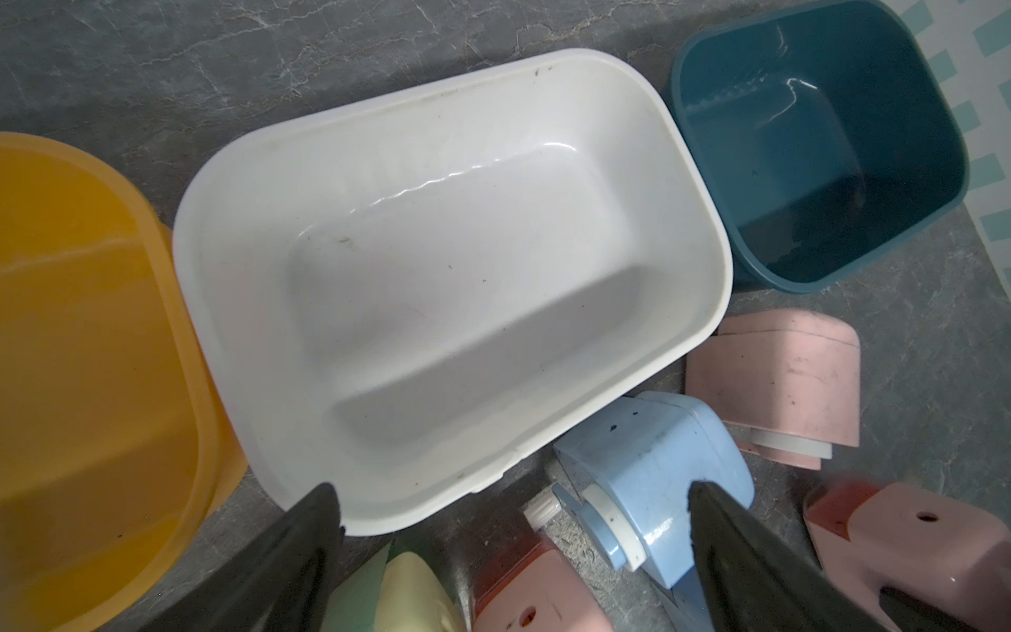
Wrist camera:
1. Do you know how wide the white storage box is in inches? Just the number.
6.4
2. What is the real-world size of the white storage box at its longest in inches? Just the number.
9.6
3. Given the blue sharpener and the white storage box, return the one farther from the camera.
white storage box
